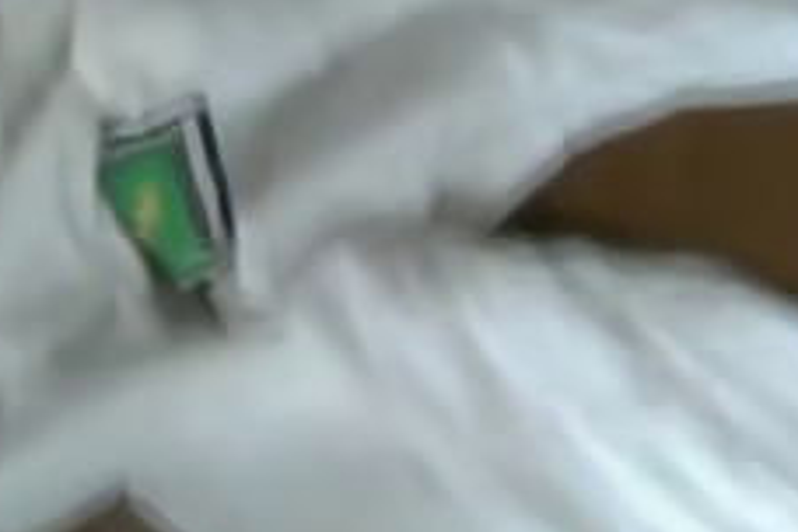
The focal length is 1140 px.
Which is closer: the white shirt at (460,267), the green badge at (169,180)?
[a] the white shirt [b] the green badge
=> [a] the white shirt
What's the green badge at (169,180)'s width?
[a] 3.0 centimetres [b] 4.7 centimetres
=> [b] 4.7 centimetres
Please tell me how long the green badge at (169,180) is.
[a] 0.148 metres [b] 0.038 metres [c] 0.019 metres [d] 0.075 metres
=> [d] 0.075 metres
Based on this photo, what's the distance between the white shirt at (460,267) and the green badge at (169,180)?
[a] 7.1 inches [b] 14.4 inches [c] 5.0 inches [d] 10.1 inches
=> [c] 5.0 inches
